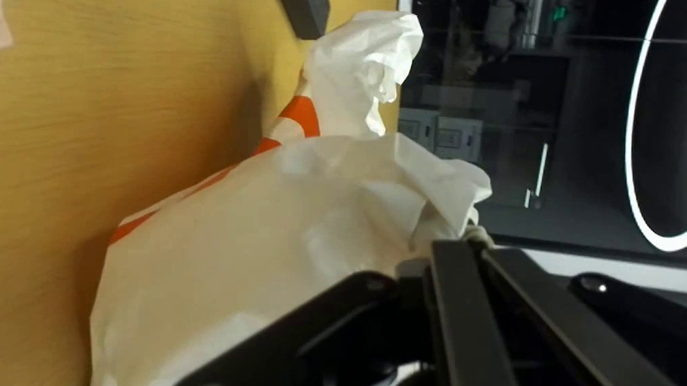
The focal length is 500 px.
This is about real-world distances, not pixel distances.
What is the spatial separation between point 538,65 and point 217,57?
2.084m

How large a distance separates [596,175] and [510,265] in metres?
2.246

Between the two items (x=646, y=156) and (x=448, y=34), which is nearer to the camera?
(x=646, y=156)

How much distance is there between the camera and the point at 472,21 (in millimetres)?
2253

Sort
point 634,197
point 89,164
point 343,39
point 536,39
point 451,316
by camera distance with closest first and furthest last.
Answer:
point 451,316 < point 89,164 < point 343,39 < point 634,197 < point 536,39

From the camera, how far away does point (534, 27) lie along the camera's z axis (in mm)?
2192

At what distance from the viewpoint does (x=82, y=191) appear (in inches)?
11.01

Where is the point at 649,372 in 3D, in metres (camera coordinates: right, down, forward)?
(0.047, 0.028, 0.077)

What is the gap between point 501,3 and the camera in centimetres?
222.6

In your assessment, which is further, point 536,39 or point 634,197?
point 536,39

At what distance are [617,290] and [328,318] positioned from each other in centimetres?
6.4

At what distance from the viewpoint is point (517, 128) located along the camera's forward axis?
86.73 inches

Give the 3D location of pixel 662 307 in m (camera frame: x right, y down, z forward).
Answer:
(0.067, 0.024, 0.103)

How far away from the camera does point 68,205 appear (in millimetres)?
271

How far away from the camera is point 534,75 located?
219.0cm

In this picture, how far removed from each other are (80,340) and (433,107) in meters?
2.136

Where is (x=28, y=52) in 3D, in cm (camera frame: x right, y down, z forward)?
(-14.6, -6.5, 23.5)

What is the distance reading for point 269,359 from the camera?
91mm

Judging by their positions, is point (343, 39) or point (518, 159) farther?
point (518, 159)

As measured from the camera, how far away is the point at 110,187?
11.86 inches

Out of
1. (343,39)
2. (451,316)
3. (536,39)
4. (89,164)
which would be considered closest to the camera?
(451,316)

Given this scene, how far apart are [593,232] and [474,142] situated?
0.632 m

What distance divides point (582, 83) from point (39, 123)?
227.9cm
